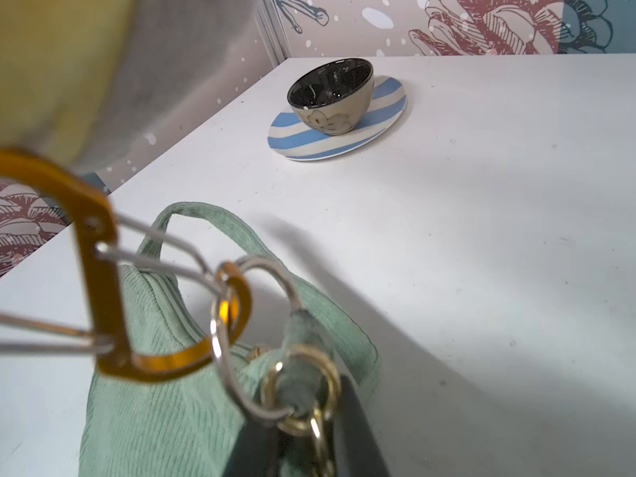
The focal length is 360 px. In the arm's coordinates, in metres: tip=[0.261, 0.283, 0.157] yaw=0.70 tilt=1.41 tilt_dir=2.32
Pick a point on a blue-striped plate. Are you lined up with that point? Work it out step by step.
Blue-striped plate: pixel (391, 97)
Going straight down, the gripper lands at: (305, 395)
Gap right in the image ≈ 0.083 m
Gap up in the image ≈ 0.418 m
Image right, in the arm's axes = (cos(yaw), sin(yaw)) = (cos(0.70), sin(0.70)) = (0.765, 0.644)
Image up, in the arm's axes = (-sin(yaw), cos(yaw)) = (-0.644, 0.765)
Move = gap right * image right + gap up * image up = 0.083 * (0.765, 0.644) + 0.418 * (-0.644, 0.765) = (-0.206, 0.373) m
New position = tip + move = (0.261, 0.283) + (-0.206, 0.373) = (0.055, 0.656) m
Distance to move = sqrt((-0.206)^2 + 0.373^2) = 0.426 m
Lined up (within 0.02 m)? 0.426 >= 0.02, so no
